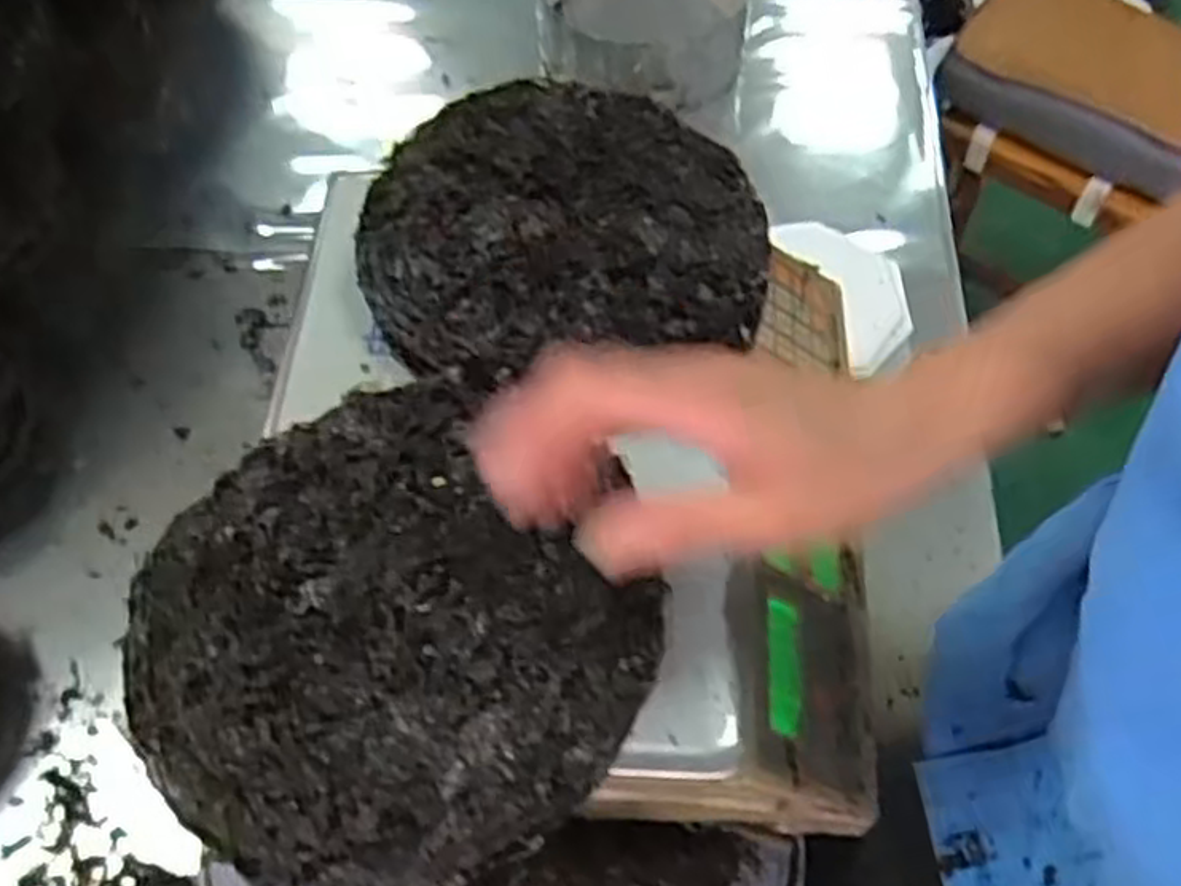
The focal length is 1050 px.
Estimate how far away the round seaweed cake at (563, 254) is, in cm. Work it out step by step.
Endpoints: (355, 244), (771, 244)
Actual size ≈ 21.2 cm
Apparent size = 771 − 355 = 416 px
Distance from the camera = focal length × actual size / apparent size = 1050 × 21.2 / 416 = 53.5 cm
